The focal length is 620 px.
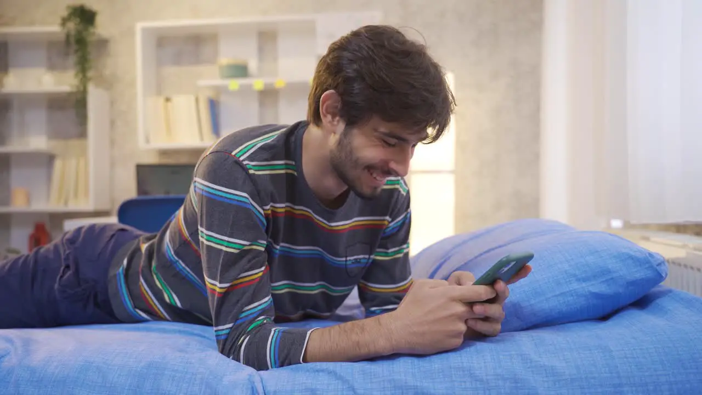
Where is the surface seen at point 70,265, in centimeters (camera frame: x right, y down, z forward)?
(-63, 15, 139)

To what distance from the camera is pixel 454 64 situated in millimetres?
3848

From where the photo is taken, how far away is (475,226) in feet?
12.7

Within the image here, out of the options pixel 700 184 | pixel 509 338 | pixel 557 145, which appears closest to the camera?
pixel 509 338

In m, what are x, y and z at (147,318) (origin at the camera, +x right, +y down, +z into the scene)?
(-0.44, 0.26, 1.34)

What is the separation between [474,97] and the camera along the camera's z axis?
3820 millimetres

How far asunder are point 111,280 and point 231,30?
9.42 ft

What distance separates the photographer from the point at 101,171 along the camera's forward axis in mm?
3941

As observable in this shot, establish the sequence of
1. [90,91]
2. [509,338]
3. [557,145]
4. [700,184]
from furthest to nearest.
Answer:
[90,91] > [557,145] > [700,184] > [509,338]

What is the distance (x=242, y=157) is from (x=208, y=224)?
130mm

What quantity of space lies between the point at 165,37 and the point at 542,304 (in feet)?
11.8

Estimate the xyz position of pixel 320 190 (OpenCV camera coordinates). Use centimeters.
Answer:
(-6, -1, 119)

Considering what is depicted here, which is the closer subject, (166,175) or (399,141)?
(399,141)

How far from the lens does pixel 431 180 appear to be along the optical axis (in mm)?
3408

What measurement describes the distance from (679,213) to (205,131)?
9.47 ft

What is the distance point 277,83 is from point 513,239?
261 cm

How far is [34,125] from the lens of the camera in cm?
413

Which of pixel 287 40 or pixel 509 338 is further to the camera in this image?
pixel 287 40

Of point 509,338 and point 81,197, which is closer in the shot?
point 509,338

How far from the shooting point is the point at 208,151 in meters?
1.11

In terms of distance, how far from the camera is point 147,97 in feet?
12.7

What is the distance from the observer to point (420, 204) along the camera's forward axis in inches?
134

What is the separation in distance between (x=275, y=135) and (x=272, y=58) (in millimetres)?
2980
